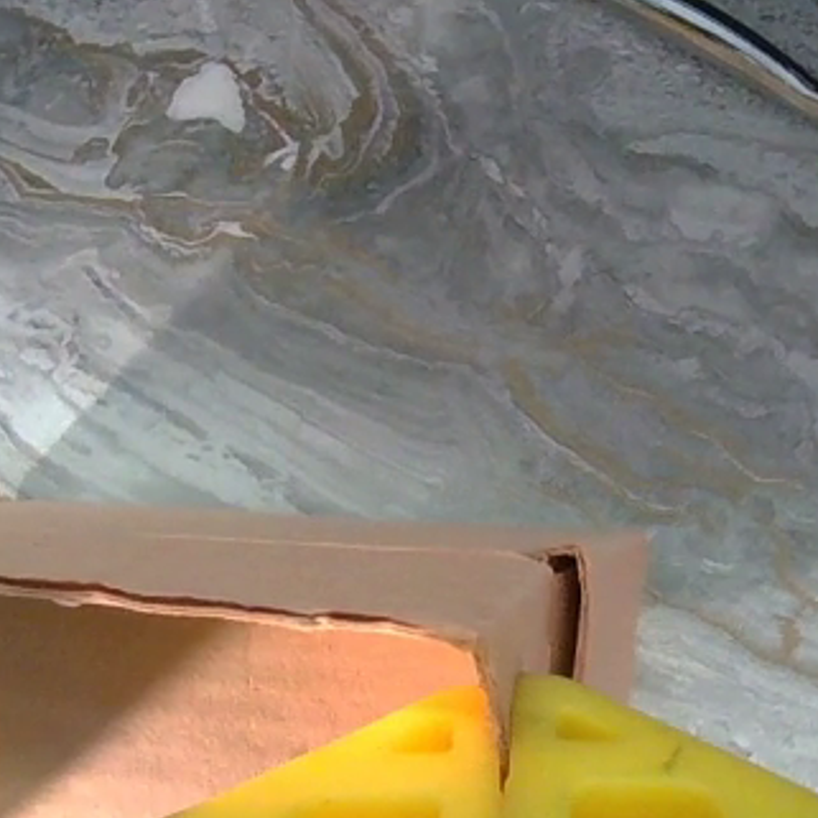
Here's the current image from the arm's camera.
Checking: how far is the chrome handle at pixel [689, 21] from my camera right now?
23.5 centimetres
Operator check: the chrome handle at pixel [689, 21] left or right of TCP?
right
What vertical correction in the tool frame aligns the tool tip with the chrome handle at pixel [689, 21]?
up 4.4 centimetres
